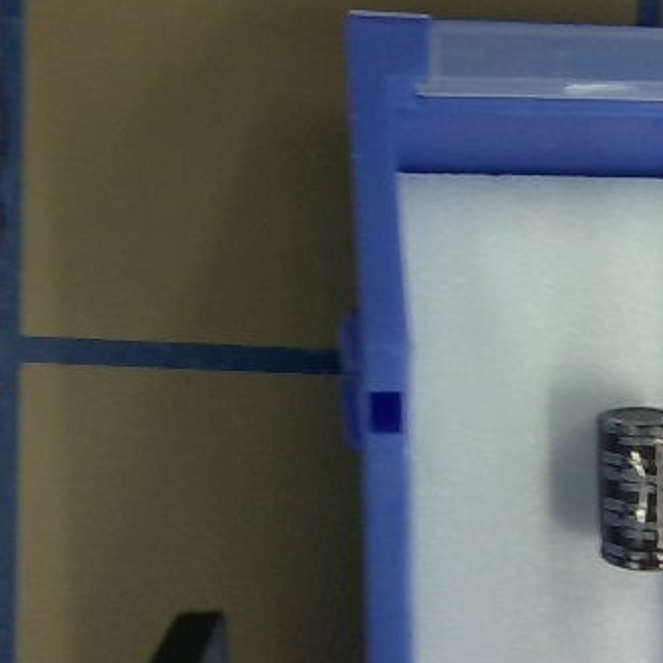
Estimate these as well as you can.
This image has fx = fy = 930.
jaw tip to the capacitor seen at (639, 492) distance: 177 mm
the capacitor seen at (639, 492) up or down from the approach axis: down
